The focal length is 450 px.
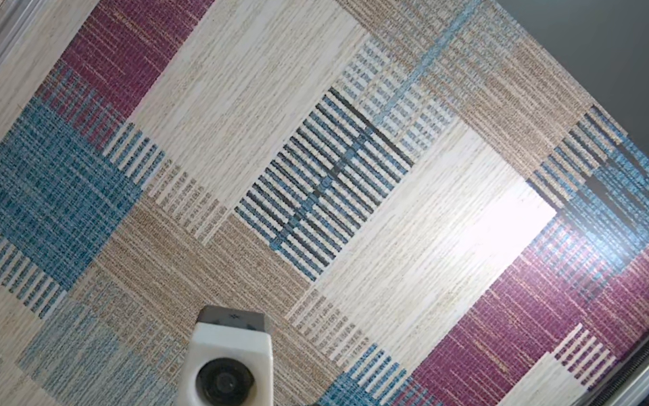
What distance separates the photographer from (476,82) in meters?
0.76

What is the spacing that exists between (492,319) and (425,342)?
10.2 centimetres

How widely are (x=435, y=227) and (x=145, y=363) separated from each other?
47.4 centimetres

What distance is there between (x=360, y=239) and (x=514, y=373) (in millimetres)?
307

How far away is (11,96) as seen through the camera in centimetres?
59.6

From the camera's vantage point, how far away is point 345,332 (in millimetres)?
721

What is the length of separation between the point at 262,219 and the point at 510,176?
0.35m

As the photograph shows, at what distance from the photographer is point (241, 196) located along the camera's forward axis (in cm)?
68.1

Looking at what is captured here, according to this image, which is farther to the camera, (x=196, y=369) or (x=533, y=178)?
(x=533, y=178)

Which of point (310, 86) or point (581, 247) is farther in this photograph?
point (581, 247)

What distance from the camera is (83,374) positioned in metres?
0.62

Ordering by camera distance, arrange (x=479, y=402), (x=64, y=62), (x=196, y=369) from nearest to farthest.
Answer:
(x=196, y=369) < (x=64, y=62) < (x=479, y=402)

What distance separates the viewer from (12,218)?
0.59 meters

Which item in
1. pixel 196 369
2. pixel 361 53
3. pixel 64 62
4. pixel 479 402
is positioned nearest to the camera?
pixel 196 369

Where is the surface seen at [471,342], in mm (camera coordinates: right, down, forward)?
(208, 201, 773)

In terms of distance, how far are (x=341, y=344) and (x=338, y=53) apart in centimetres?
39.7

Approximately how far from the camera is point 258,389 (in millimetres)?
164

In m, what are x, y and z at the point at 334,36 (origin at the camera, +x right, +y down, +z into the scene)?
(0.002, -0.216, 0.715)

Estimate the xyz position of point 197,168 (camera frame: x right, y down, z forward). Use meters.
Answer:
(-0.187, -0.051, 0.665)

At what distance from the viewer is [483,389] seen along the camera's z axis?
2.560 feet

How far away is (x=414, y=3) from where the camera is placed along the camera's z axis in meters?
0.74

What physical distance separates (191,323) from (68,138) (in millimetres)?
321

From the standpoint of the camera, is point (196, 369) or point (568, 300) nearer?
point (196, 369)
